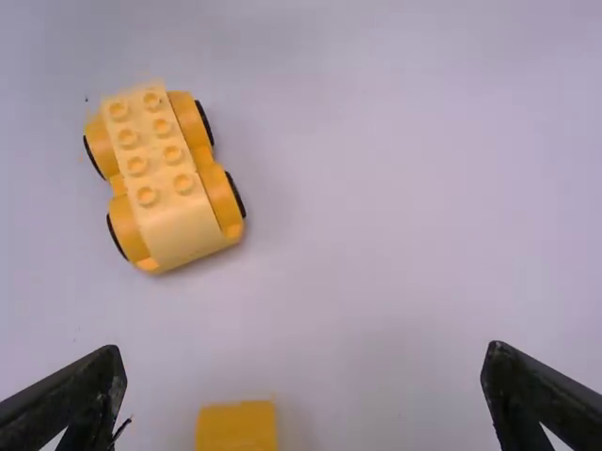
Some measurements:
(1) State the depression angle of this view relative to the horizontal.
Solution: 69 degrees
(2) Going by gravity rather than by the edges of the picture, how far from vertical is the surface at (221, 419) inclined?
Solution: 29 degrees
